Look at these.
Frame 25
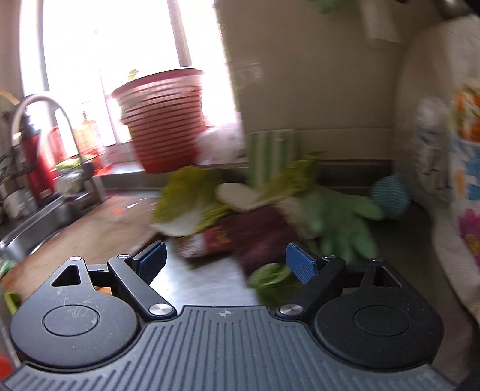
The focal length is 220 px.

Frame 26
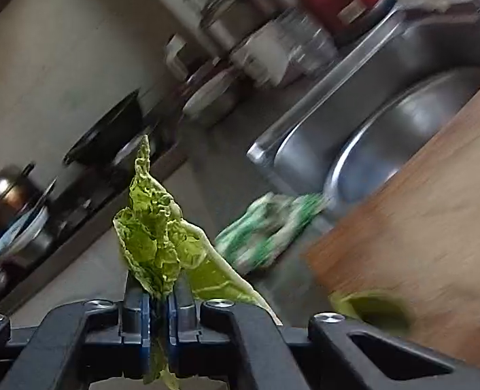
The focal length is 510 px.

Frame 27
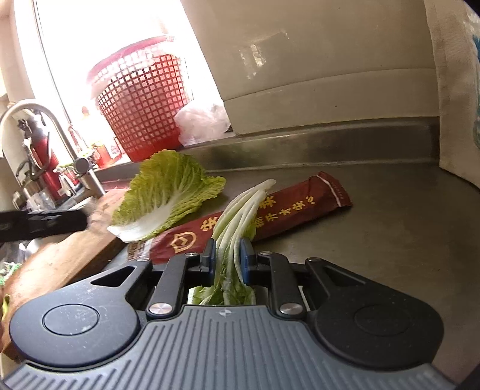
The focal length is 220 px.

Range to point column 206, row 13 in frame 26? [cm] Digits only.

109

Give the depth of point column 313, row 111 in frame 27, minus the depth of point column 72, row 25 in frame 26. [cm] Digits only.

-121

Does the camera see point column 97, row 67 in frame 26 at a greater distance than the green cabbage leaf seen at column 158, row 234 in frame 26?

Yep.

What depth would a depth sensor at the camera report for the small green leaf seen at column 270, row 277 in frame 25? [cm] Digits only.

20

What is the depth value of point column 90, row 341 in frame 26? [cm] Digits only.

9

